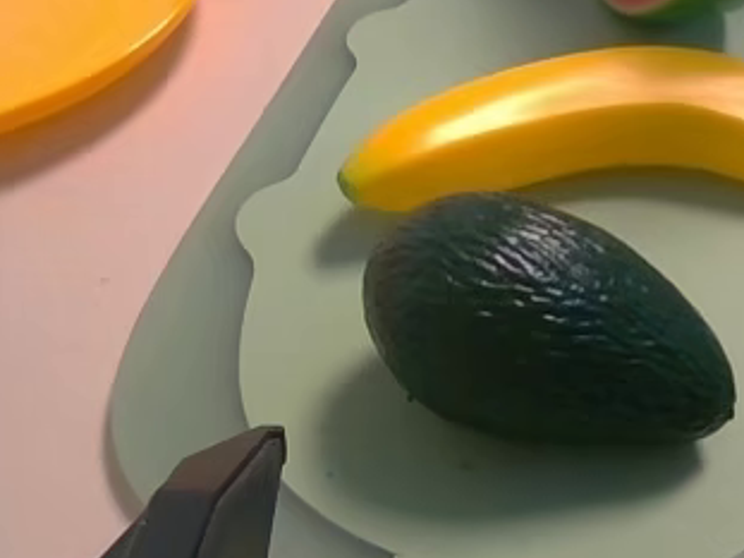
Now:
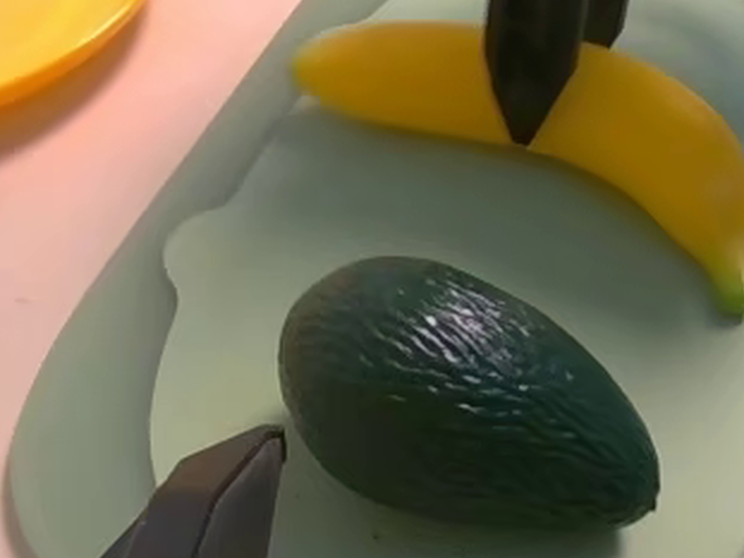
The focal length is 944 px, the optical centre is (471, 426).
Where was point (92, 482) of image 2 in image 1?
[188, 436]
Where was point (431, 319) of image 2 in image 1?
[512, 239]
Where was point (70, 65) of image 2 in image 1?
[132, 64]
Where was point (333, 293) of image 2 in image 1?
[415, 226]
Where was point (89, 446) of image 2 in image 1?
[183, 404]
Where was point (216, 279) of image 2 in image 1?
[287, 245]
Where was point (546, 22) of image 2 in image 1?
moved
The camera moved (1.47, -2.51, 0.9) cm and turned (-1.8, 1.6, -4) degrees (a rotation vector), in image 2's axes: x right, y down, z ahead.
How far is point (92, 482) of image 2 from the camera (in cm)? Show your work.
In image 1: (188, 436)
Lens distortion: small
Without the rotation = (188, 436) rotated by (1.8, -1.6, 4) degrees = (160, 385)
Parallax in y = 385 - 482 = -97 px
Pixels from centre = 385 - 426 = -41 px
Depth = (focal length · move down - pixels from centre · move ahead) / parallax = (944 · (-2.51) - (-41) · 0.9) / (-97) = (-2369.44 - (-36.9)) / (-97) = -2332.54 / (-97) = 24.0 cm
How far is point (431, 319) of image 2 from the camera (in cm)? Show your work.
In image 1: (512, 239)
Lens distortion: small
Without the rotation = (512, 239) rotated by (1.8, -1.6, 4) degrees = (500, 211)
Parallax in y = 211 - 319 = -108 px
Pixels from centre = 211 - 426 = -215 px
Depth = (focal length · move down - pixels from centre · move ahead) / parallax = (944 · (-2.51) - (-215) · 0.9) / (-108) = (-2369.44 - (-193.5)) / (-108) = -2175.94 / (-108) = 20.1 cm
